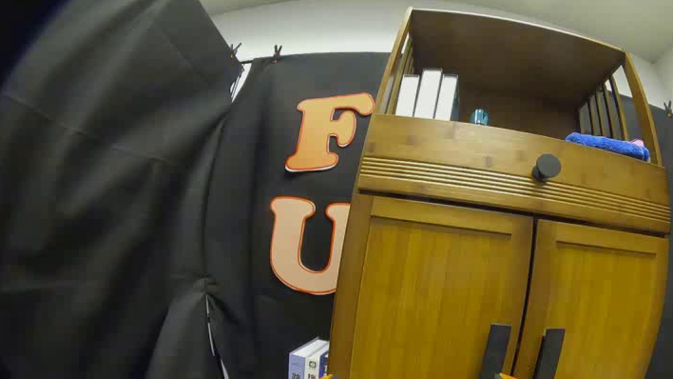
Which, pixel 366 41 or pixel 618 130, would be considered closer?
pixel 618 130

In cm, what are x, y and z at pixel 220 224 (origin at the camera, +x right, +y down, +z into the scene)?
(-41.5, 12.1, 101.4)

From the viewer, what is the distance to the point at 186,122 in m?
0.93

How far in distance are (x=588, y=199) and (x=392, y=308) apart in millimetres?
370

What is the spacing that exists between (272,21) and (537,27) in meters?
1.26

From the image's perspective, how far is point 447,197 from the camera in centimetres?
42.6

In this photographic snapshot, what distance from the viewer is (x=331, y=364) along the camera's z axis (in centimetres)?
40.6

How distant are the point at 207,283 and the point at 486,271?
3.025ft

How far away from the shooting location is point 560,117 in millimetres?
752

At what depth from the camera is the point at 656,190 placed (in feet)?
1.02

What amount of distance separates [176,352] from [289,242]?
0.60 m

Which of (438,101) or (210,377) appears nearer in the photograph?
(438,101)

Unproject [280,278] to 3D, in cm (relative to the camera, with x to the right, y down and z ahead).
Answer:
(-19.4, 31.9, 95.3)

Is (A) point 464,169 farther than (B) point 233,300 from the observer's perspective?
No

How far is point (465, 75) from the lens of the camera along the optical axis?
82.1 centimetres

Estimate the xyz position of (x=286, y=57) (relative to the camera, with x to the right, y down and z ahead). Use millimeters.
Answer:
(-246, -636, 1187)

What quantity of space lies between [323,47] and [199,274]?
110.6 centimetres

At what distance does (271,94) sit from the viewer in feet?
3.74

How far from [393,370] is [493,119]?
31.94 inches

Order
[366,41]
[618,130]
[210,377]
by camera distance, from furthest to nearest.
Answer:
[366,41], [210,377], [618,130]

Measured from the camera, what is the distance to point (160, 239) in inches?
32.77

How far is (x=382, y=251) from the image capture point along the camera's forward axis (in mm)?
435

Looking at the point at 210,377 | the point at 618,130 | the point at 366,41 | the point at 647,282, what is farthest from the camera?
the point at 366,41
